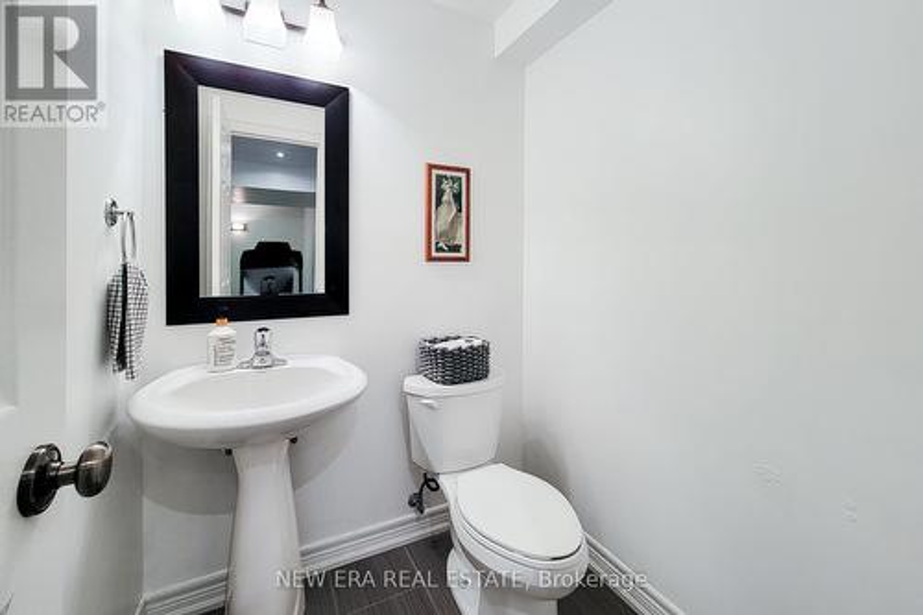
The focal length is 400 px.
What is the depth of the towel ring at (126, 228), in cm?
99.4
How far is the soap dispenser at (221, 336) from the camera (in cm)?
128.5
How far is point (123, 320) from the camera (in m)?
1.00
